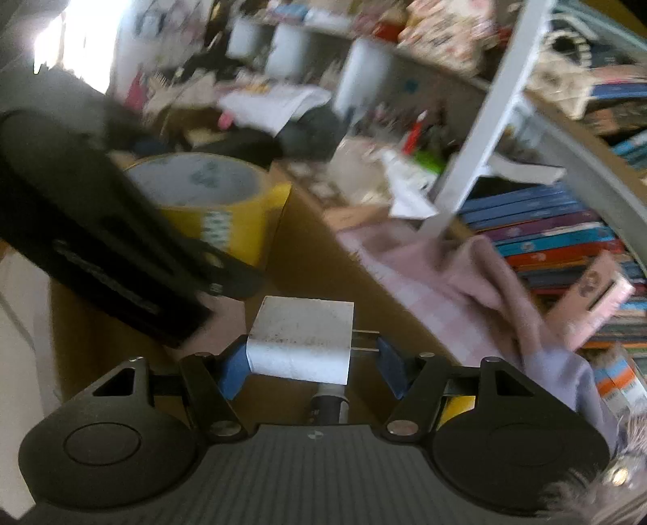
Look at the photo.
How far apart are the surface at x=531, y=423 and the surface at x=328, y=517 in real space, point to point? A rough figure will do. Write numbers in words.
Five centimetres.
Give me the range from the camera to the surface at x=490, y=102. A rough figure will do. Write numbers in words.
Thirty-five centimetres.
Tell me if the white charger plug near x=301, y=339 is nearer to the camera than 6.2 centimetres. Return a boolean.
False
What's the depth to the surface at x=425, y=203? A rough figure will do. Write numbers in words.
Thirty-nine centimetres.
Calculate the distance from the surface at x=229, y=75 to the white charger plug near x=301, y=339. A rough figure will do. Write numbers in words.
Eighty-two centimetres.
What's the range from the camera to the surface at x=229, y=75? A rough figure will do. Write numbers in words.
Sixty-eight centimetres.
how far away is the surface at x=315, y=133 from the surface at x=425, y=203
A rough figure will do. Write numbers in words.
Thirty-one centimetres.
Report the depth value at the surface at x=328, y=517. A rough figure will do. Write numbers in words.
Three centimetres.
